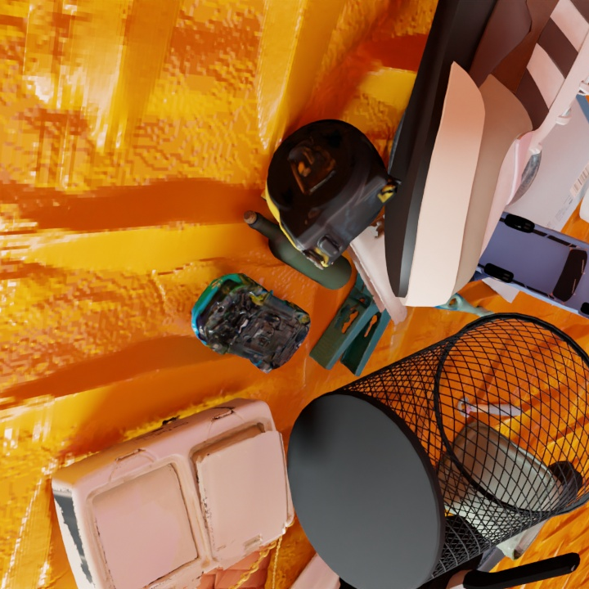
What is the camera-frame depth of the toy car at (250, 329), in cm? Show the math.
Opposite edges: (200, 295), (295, 351)
True size parallel to the image plane ≈ 6.9 cm
Size in the image = √((295 − 200)² + (351 − 295)²) = 110 px
Focal length ≈ 750 px
Depth = focal length × true size ÷ size in the image = 750 × 6.9 ÷ 110 = 47.0 cm
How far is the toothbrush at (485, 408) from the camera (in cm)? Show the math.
Opposite edges: (457, 404), (521, 414)
True size parallel to the image plane ≈ 7.4 cm
Size in the image = √((521 − 457)² + (414 − 404)²) = 65 px
Depth = focal length × true size ÷ size in the image = 750 × 7.4 ÷ 65 = 85.4 cm
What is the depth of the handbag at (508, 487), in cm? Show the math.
Opposite edges: (456, 436), (556, 508)
True size parallel to the image plane ≈ 13.7 cm
Size in the image = √((556 − 456)² + (508 − 436)²) = 123 px
Depth = focal length × true size ÷ size in the image = 750 × 13.7 ÷ 123 = 83.5 cm
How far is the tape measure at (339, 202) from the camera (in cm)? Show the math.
Opposite edges: (368, 139), (282, 231)
True size parallel to the image plane ≈ 7.1 cm
Size in the image = √((368 − 282)² + (231 − 139)²) = 126 px
Depth = focal length × true size ÷ size in the image = 750 × 7.1 ÷ 126 = 42.3 cm
